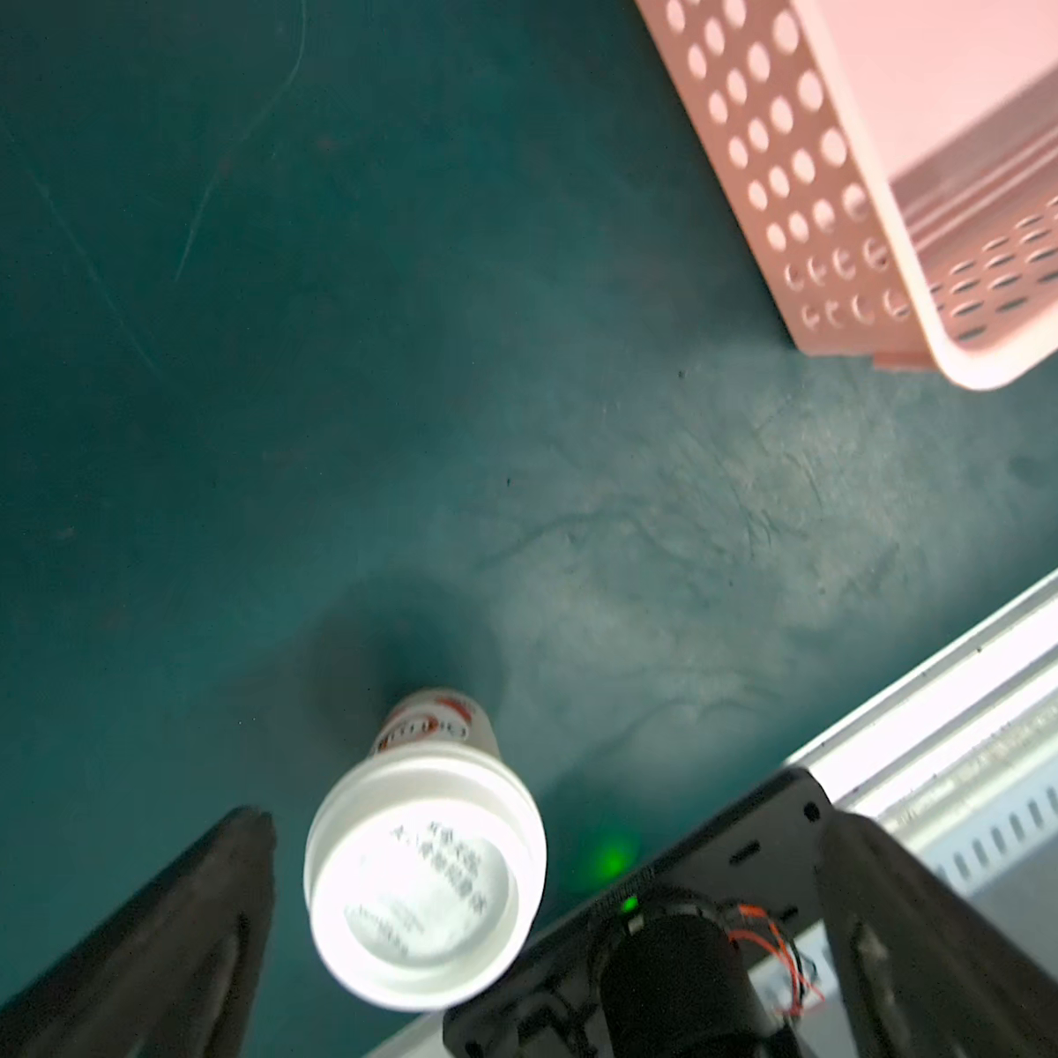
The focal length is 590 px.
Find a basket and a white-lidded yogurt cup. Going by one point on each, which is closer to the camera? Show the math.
Basket: pixel (972, 163), depth ≈ 22.8 cm
White-lidded yogurt cup: pixel (425, 850), depth ≈ 16.7 cm
Comparison: 16.7 < 22.8
Closer to the camera: white-lidded yogurt cup
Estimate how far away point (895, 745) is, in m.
0.268
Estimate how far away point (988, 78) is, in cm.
22.3
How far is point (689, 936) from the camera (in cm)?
25.9
